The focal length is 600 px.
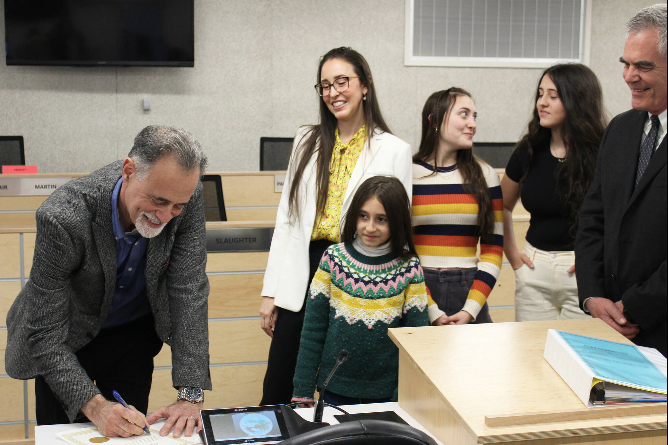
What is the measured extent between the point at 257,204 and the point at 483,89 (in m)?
3.10

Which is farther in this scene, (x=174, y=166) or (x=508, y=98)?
(x=508, y=98)

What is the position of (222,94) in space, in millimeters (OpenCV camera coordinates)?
(-1057, -1224, 5723)

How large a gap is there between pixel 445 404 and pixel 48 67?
17.8 ft

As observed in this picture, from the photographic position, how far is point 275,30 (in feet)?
18.7

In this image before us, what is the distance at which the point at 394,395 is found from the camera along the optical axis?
1657 mm

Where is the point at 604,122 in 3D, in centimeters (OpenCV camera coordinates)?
(92, -34, 204)

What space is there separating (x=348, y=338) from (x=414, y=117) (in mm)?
4637

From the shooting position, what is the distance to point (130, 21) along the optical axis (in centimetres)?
536

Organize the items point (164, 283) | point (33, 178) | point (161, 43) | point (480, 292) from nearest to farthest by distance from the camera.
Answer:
point (164, 283) → point (480, 292) → point (33, 178) → point (161, 43)

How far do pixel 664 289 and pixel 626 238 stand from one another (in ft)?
0.65

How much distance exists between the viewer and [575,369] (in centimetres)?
108

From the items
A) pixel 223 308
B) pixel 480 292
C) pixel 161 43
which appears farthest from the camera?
pixel 161 43

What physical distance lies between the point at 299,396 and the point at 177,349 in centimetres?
38

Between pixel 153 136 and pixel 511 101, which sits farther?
pixel 511 101

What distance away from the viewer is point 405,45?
5.89 meters

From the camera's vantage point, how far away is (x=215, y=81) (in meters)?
5.69

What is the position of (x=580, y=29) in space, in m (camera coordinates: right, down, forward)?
(2.50, -1.96, 6.10)

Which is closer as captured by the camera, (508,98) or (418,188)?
(418,188)

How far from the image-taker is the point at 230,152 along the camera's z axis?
5.82 meters

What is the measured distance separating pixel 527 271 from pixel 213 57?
435 cm

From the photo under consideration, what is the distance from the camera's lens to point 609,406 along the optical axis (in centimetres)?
104

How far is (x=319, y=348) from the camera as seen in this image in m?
1.70
